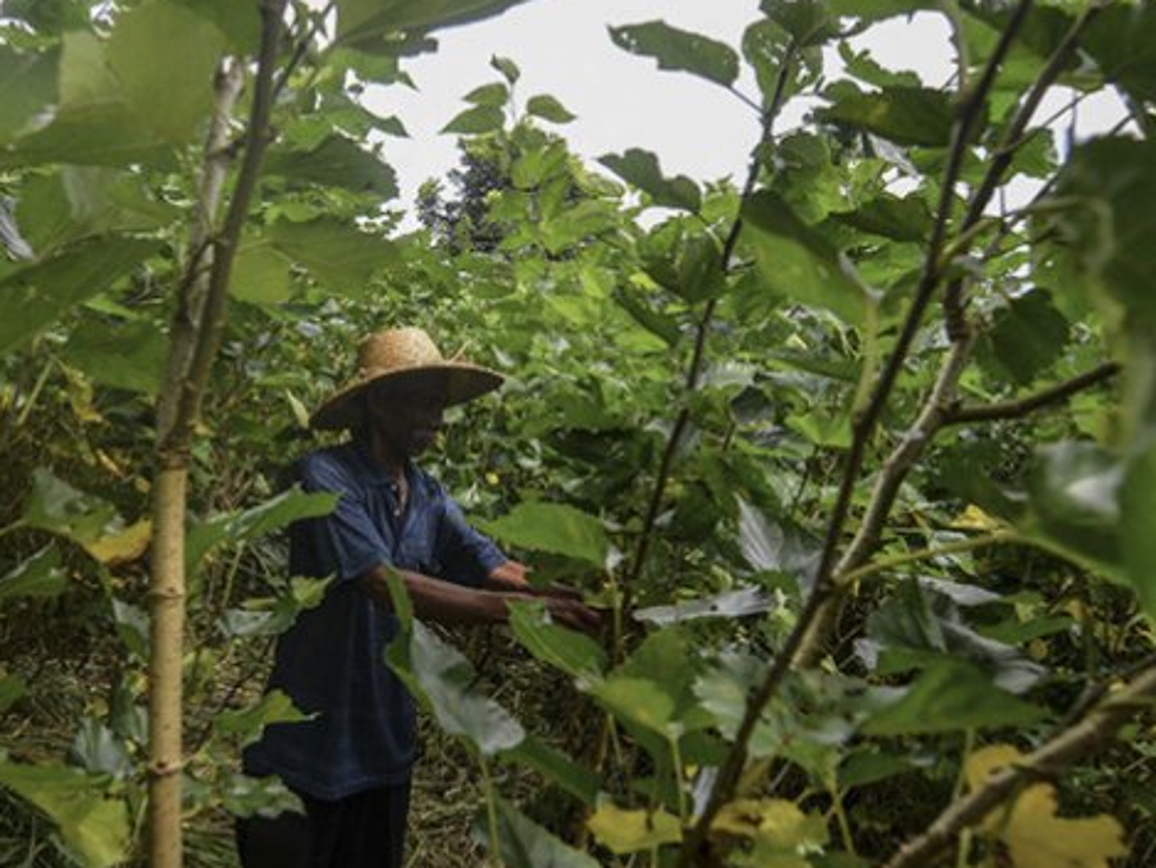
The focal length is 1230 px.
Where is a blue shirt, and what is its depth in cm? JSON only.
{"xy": [358, 625], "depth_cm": 225.0}
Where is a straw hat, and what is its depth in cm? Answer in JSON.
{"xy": [402, 363], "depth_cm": 237.7}
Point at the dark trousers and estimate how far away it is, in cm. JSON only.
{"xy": [329, 866], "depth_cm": 243.8}
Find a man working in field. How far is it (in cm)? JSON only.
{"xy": [356, 644], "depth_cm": 223.8}
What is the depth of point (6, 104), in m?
0.804
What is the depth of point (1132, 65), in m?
0.834
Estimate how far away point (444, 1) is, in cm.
87.1
